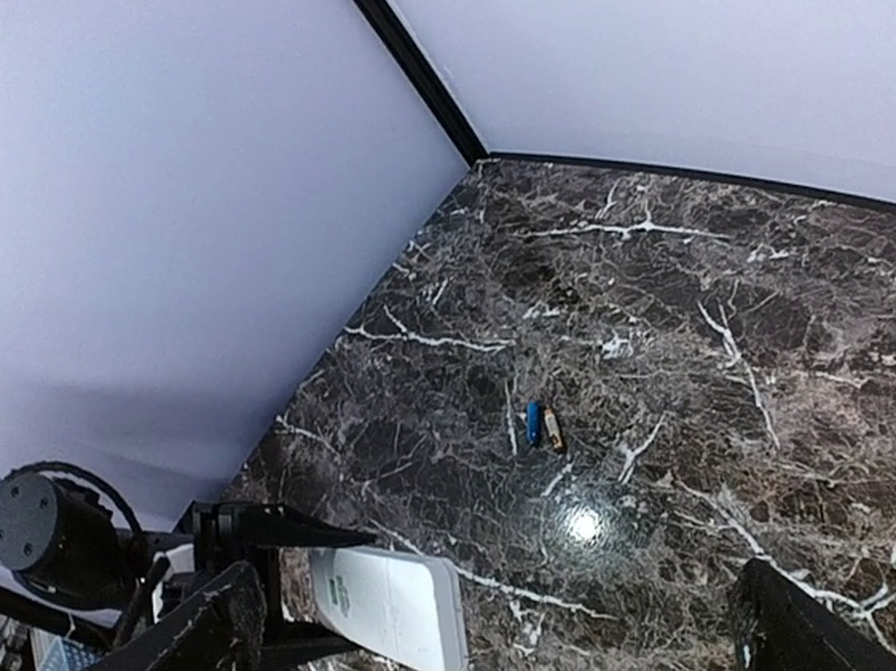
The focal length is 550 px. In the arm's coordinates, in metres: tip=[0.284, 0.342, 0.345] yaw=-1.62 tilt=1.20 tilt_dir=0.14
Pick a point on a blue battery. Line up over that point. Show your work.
Blue battery: pixel (533, 424)
Going straight down, the gripper lands at: (701, 667)
Offset right in the image ≈ -0.121 m
Offset up in the image ≈ 0.241 m
Image right, in the arm's axes = (cos(yaw), sin(yaw)) = (cos(-1.62), sin(-1.62)) = (-0.049, -0.999)
Image up, in the arm's axes = (-sin(yaw), cos(yaw)) = (0.999, -0.049)
Move = offset right × image right + offset up × image up = -0.121 × (-0.049, -0.999) + 0.241 × (0.999, -0.049) = (0.247, 0.109) m
Goal = tip + move = (0.284, 0.342) + (0.247, 0.109) = (0.531, 0.451) m
Distance to move = √(0.247² + 0.109²) = 0.270 m
Already lined up (within 0.02 m)? 0.270 ≥ 0.02, so no
